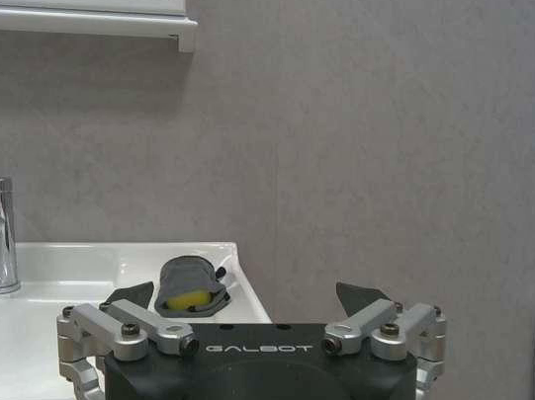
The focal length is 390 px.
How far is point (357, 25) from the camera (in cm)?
76.0
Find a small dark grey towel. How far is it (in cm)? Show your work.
Position in the image: (186, 275)
Edges: (160, 286), (223, 286)
Span in pixels = 223 - 160 = 63 px
True span ≈ 9.3 cm
Distance from the camera = focal length × true span / span in pixels = 390 × 9.3 / 63 = 57.6 cm
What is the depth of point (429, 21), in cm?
77.6
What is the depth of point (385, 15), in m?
0.765
